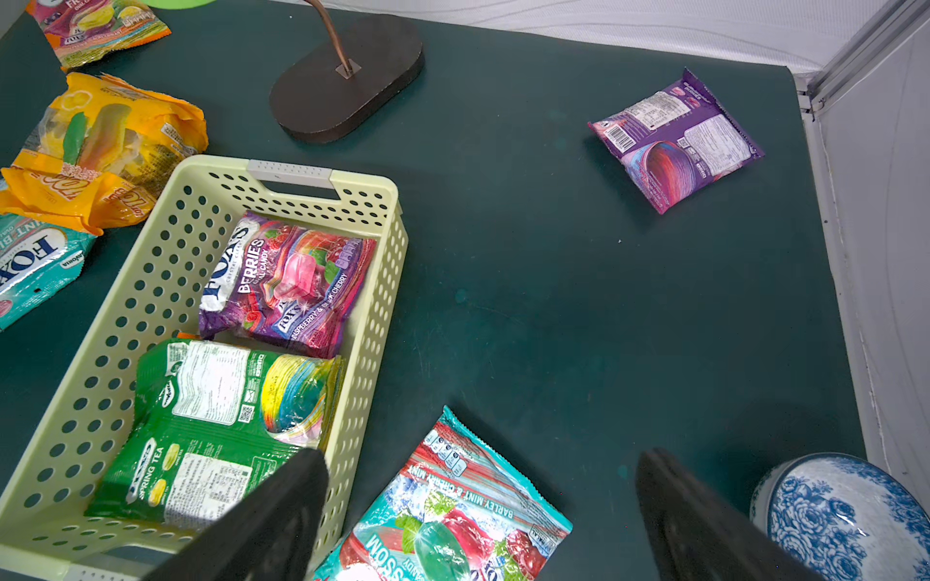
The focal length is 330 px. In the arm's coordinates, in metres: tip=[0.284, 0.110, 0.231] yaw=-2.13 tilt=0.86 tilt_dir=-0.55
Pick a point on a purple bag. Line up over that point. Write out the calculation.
Purple bag: pixel (676, 140)
Where the gripper would land: (480, 444)
Error right in the picture ~ 0.232 m
Error up in the picture ~ 0.307 m
Picture right, in the arm's axes = (cos(yaw), sin(yaw)) = (cos(-2.13), sin(-2.13)) = (-0.531, -0.848)
Picture up, in the arm's axes = (-sin(yaw), cos(yaw)) = (0.848, -0.531)
Move = error right * picture right + error up * picture up = 0.232 * (-0.531, -0.848) + 0.307 * (0.848, -0.531) = (0.137, -0.360) m
New position = tip + move = (0.284, 0.110) + (0.137, -0.360) = (0.421, -0.250) m
Length of the move = sqrt(0.137**2 + (-0.360)**2) = 0.385 m
Lined up before moving (within 0.02 m)? 0.385 >= 0.02, so no
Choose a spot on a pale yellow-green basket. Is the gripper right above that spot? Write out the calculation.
Pale yellow-green basket: pixel (150, 277)
Where the gripper would land: (480, 444)
Error right in the picture ~ -0.292 m
Error up in the picture ~ 0.125 m
Picture right, in the arm's axes = (cos(yaw), sin(yaw)) = (cos(-2.13), sin(-2.13)) = (-0.531, -0.848)
Picture up, in the arm's axes = (-sin(yaw), cos(yaw)) = (0.848, -0.531)
Move = error right * picture right + error up * picture up = -0.292 * (-0.531, -0.848) + 0.125 * (0.848, -0.531) = (0.261, 0.181) m
New position = tip + move = (0.284, 0.110) + (0.261, 0.181) = (0.545, 0.291) m
Length of the move = sqrt(0.261**2 + 0.181**2) = 0.318 m
Lined up (within 0.02 m)? 0.318 >= 0.02, so no
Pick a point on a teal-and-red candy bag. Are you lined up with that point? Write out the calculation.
Teal-and-red candy bag: pixel (460, 521)
Where the gripper would land: (480, 444)
Error right in the picture ~ -0.017 m
Error up in the picture ~ -0.052 m
Picture right, in the arm's axes = (cos(yaw), sin(yaw)) = (cos(-2.13), sin(-2.13)) = (-0.531, -0.848)
Picture up, in the arm's axes = (-sin(yaw), cos(yaw)) = (0.848, -0.531)
Move = error right * picture right + error up * picture up = -0.017 * (-0.531, -0.848) + (-0.052) * (0.848, -0.531) = (-0.035, 0.042) m
New position = tip + move = (0.284, 0.110) + (-0.035, 0.042) = (0.249, 0.152) m
Length of the move = sqrt((-0.035)**2 + 0.042**2) = 0.055 m
Lined up (within 0.02 m)? 0.055 >= 0.02, so no
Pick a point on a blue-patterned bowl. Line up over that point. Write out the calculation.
Blue-patterned bowl: pixel (838, 513)
Where the gripper would land: (480, 444)
Error right in the picture ~ 0.258 m
Error up in the picture ~ -0.040 m
Picture right, in the arm's axes = (cos(yaw), sin(yaw)) = (cos(-2.13), sin(-2.13)) = (-0.531, -0.848)
Picture up, in the arm's axes = (-sin(yaw), cos(yaw)) = (0.848, -0.531)
Move = error right * picture right + error up * picture up = 0.258 * (-0.531, -0.848) + (-0.040) * (0.848, -0.531) = (-0.171, -0.198) m
New position = tip + move = (0.284, 0.110) + (-0.171, -0.198) = (0.113, -0.088) m
Length of the move = sqrt((-0.171)**2 + (-0.198)**2) = 0.262 m
Lined up before moving (within 0.02 m)? 0.262 >= 0.02, so no
